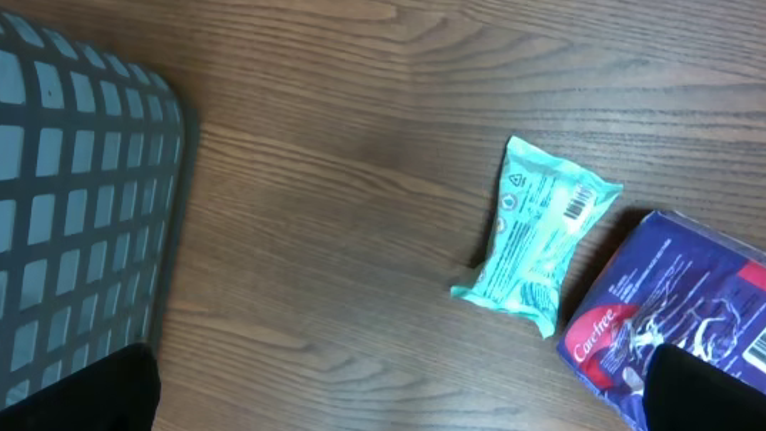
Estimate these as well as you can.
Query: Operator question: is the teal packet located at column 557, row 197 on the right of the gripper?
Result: yes
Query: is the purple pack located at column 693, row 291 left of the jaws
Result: no
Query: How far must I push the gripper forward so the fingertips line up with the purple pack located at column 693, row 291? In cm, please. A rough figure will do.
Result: Around 15 cm forward.
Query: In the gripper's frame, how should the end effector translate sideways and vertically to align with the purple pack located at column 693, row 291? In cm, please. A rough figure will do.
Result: Aligning the claw with the purple pack located at column 693, row 291 in the end effector's frame takes 18 cm right and 9 cm down.
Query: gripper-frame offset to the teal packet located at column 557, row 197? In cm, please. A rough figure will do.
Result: You'd move 12 cm right, 7 cm down and 23 cm forward.
